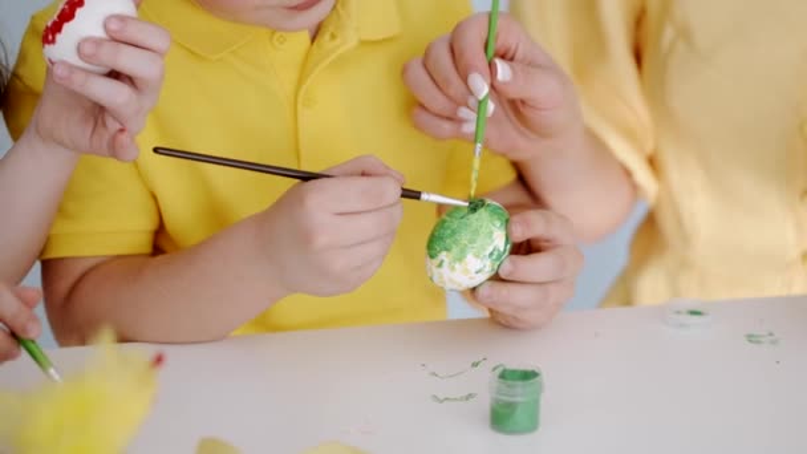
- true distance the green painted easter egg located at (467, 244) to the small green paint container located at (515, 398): 13.8 cm
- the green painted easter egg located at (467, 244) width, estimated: 4.7 cm
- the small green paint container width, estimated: 2.7 cm
